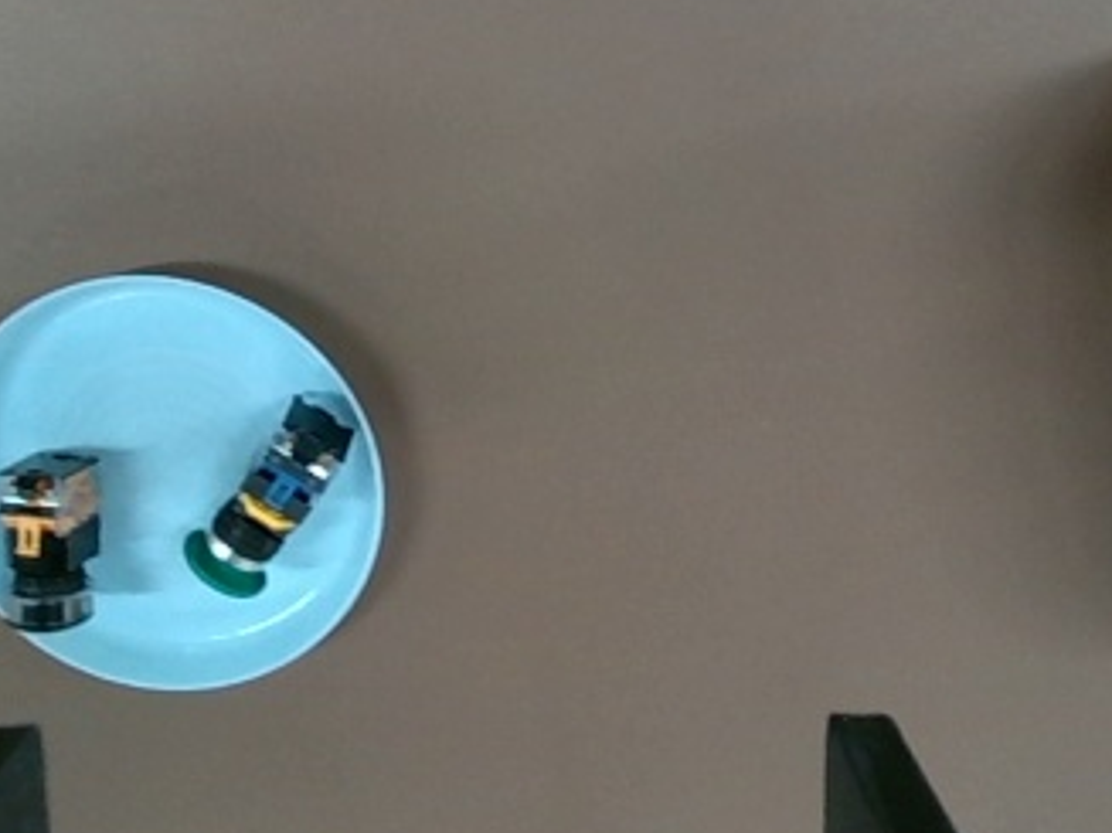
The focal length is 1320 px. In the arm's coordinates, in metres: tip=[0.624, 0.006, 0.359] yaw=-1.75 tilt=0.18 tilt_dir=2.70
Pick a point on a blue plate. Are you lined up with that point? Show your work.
Blue plate: pixel (164, 375)
Where the gripper would land: (544, 161)
Offset right in the image ~ -0.158 m
Offset up in the image ~ -0.087 m
Image right, in the arm's axes = (cos(yaw), sin(yaw)) = (cos(-1.75), sin(-1.75)) = (-0.178, -0.984)
Image up, in the arm's axes = (-sin(yaw), cos(yaw)) = (0.984, -0.178)
Move = offset right * image right + offset up * image up = -0.158 * (-0.178, -0.984) + (-0.087) * (0.984, -0.178) = (-0.057, 0.171) m
Goal = tip + move = (0.624, 0.006) + (-0.057, 0.171) = (0.567, 0.177) m
Length of the move = sqrt((-0.057)**2 + 0.171**2) = 0.180 m
Lined up (within 0.02 m)? 0.180 >= 0.02, so no
